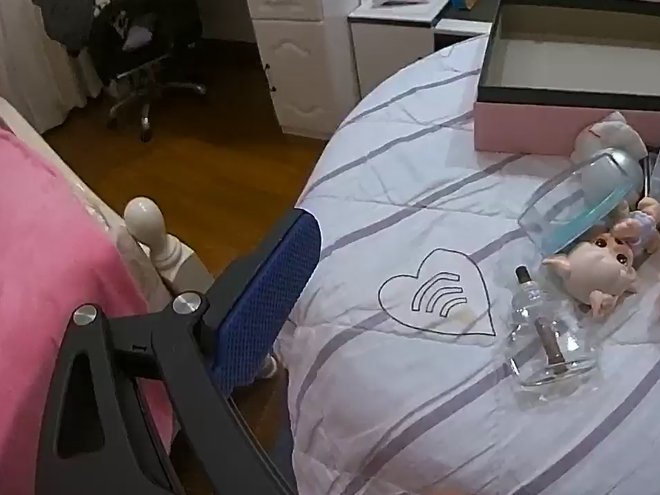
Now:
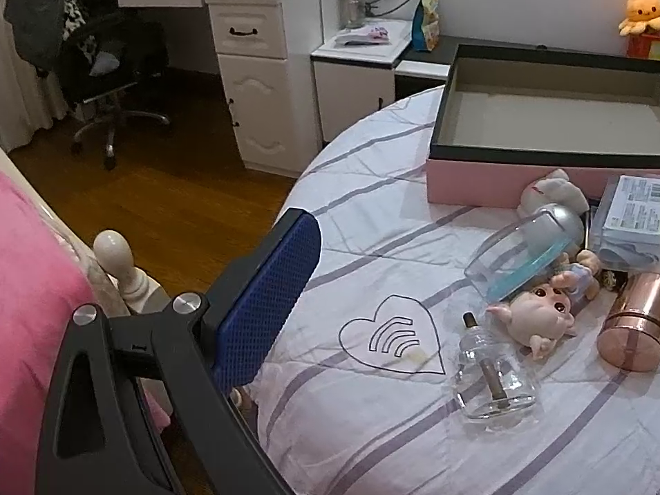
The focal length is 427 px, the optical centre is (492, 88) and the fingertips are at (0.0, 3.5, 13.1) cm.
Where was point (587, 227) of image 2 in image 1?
[646, 174]
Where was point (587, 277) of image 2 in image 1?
[650, 227]
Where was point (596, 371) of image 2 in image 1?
[658, 332]
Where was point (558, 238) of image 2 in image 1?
[619, 183]
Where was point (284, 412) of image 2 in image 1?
[316, 380]
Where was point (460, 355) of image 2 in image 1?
[512, 313]
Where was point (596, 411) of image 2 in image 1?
[659, 377]
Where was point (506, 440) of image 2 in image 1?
[562, 411]
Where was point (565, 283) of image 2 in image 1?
[628, 232]
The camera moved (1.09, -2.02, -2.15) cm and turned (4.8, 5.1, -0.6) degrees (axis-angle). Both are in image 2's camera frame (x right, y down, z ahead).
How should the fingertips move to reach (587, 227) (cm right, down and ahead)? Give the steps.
Same point in image 1: (646, 174)
Lens distortion: too large to triangulate
Depth by eye ~ 32.2 cm
Right of the camera ~ 7.5 cm
Down from the camera ~ 11.1 cm
From the fingertips = (right, down, depth) - fingertips = (7.5, 11.1, 32.2) - (0.0, 3.5, 13.1) = (7.5, 7.6, 19.1) cm
Would closing now pinch that exact spot? no
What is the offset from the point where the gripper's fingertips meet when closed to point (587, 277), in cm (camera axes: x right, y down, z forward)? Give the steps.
Same point in image 1: (650, 227)
Lens distortion: too large to triangulate
Depth by eye ~ 25.5 cm
Right of the camera ~ 6.2 cm
Down from the camera ~ 12.4 cm
From the fingertips = (right, down, depth) - fingertips = (6.2, 12.4, 25.5) - (0.0, 3.5, 13.1) = (6.2, 8.9, 12.4) cm
Would closing now pinch that exact spot? no
